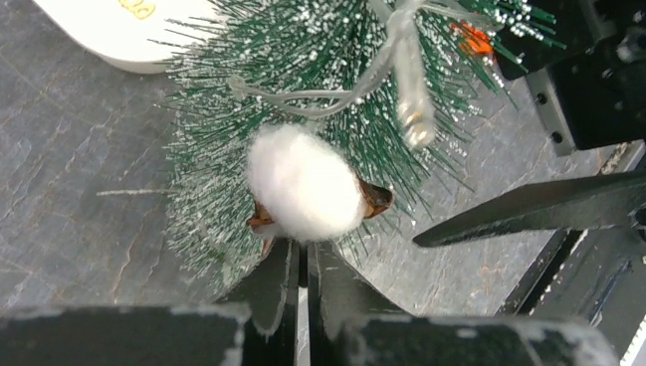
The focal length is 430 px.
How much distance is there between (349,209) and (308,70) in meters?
0.05

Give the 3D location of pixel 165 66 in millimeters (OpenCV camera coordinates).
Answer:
(-136, -101, 366)

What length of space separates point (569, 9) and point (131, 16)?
34.9cm

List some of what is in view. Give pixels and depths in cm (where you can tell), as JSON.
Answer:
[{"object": "thin clear light wire", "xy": [399, 65]}, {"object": "white cotton-ball ornament", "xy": [304, 183], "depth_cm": 10.6}]

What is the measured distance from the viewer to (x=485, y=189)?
46.1 centimetres

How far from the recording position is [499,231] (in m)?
0.17

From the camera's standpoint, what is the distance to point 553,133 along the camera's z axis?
0.685 feet

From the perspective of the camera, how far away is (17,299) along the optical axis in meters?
0.31

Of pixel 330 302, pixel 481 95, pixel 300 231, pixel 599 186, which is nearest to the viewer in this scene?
pixel 330 302

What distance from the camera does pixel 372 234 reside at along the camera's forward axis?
0.41m

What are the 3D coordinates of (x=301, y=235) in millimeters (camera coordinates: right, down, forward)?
(-6, 14, 112)

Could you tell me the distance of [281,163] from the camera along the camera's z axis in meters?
0.11

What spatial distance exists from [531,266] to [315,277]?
0.43m

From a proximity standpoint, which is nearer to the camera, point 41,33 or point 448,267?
point 41,33

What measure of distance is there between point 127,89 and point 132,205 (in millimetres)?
102

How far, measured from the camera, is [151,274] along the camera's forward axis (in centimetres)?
34.5

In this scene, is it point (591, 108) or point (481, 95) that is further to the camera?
point (481, 95)

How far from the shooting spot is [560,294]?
0.46m
